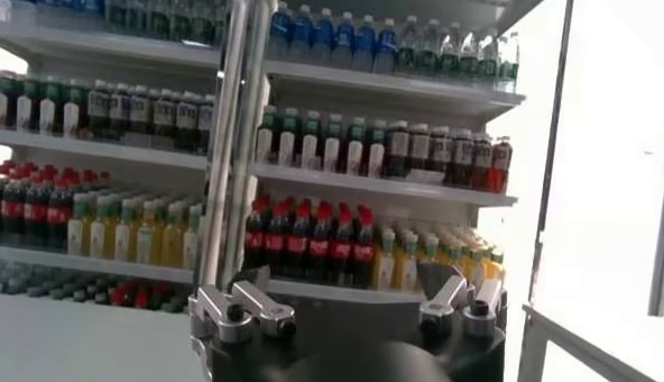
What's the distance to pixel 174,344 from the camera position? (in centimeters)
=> It's about 56.9 cm away.
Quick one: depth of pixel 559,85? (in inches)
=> Approximately 42.7 in.
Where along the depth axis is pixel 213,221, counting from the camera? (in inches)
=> Around 41.7 in.
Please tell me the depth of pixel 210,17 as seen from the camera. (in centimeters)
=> Maybe 124.3 cm.
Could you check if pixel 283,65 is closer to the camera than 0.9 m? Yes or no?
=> No
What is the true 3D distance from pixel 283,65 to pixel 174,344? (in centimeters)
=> Straight line: 89.8 cm.
